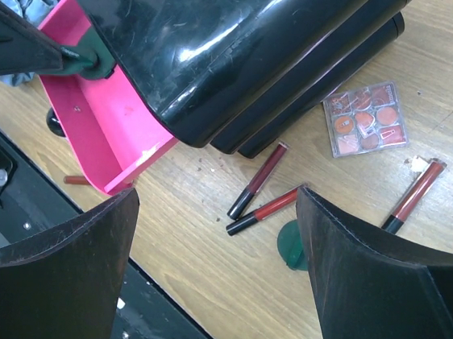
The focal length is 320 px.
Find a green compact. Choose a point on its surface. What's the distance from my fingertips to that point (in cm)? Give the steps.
Where the fingertips would meet: pixel (215, 194), depth ≈ 14.9 cm
Green compact: pixel (291, 244), depth ≈ 33.7 cm
Ahead = object depth - fingertip depth = 33.7 - 14.9 = 18.8 cm
Right of the fingertips ≈ 7.3 cm
Down from the fingertips ≈ 7.8 cm
Distance = √(ahead² + right² + down²) = √(18.8² + 7.3² + 7.8²) = 21.6 cm
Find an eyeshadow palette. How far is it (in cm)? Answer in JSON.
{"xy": [367, 117], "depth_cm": 31.7}
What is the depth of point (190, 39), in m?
0.194
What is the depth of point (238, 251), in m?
0.364
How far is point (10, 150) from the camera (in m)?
0.535
